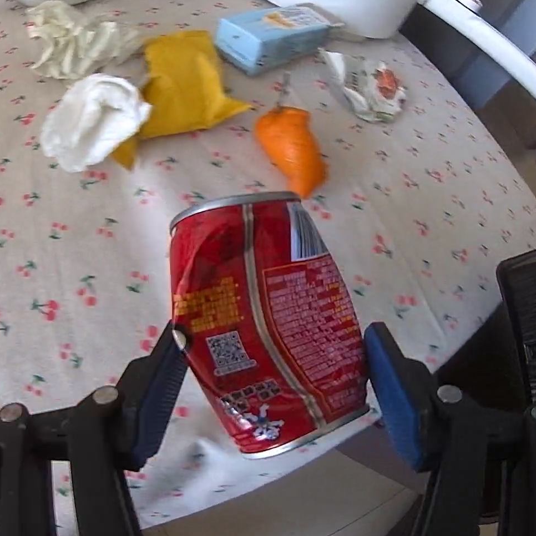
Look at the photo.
Poking the yellow wrapper so it drifts toward the white tissue: right or left side, as the camera sees it?
right
For an arm entering from the right edge of the camera's view, which of the white tissue or the orange pepper at (291, 148) is first in line?
the orange pepper
If we keep only the pixel columns to the right of the yellow wrapper's center, is the orange pepper at (291, 148)'s center kept?
yes
